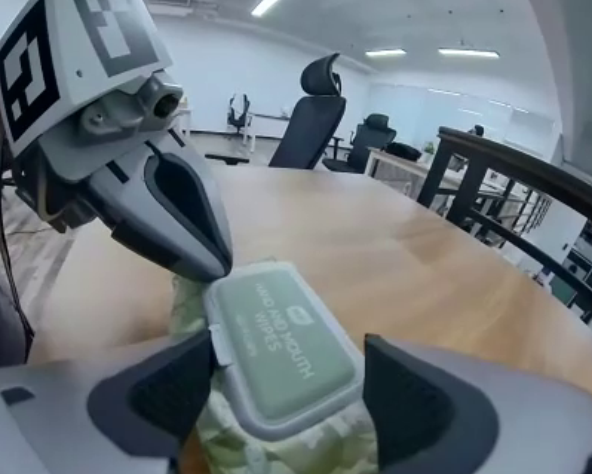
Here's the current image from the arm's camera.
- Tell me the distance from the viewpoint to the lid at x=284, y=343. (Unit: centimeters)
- 10.9 centimeters.
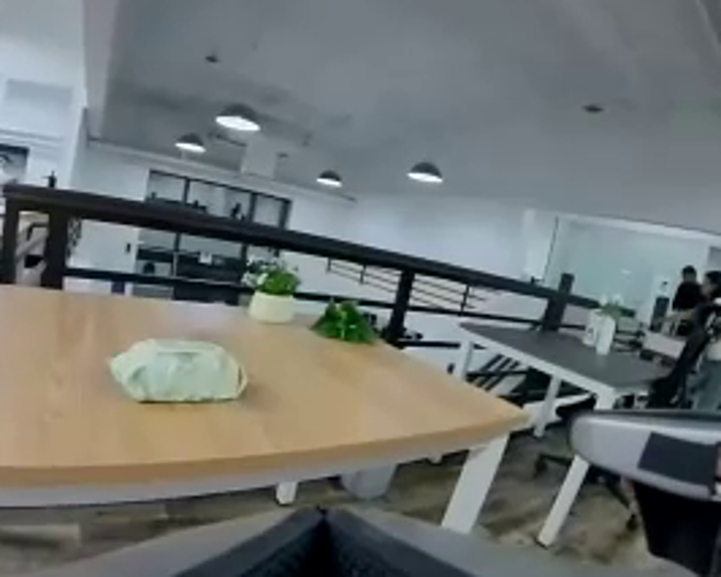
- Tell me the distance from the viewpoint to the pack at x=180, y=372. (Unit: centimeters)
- 50.6 centimeters.
